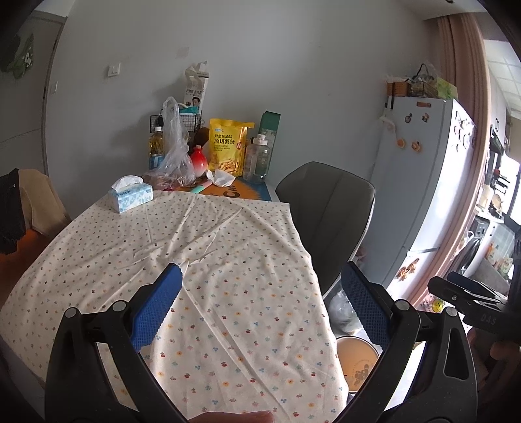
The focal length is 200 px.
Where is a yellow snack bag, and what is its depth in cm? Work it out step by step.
Location: (227, 146)
Edge pixels: (225, 172), (232, 120)
Apparent size = √((232 − 225)² + (172 − 120)²) = 52 px
True size ≈ 24.5 cm
Distance from the camera = focal length × true size ÷ apparent size = 200 × 24.5 ÷ 52 = 94.2 cm
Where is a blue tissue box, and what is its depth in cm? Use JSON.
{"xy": [130, 197], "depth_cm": 52.1}
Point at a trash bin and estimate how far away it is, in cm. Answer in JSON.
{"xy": [358, 361], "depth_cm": 54.5}
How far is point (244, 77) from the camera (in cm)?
93.4
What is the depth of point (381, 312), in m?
0.07
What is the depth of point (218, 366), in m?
0.21
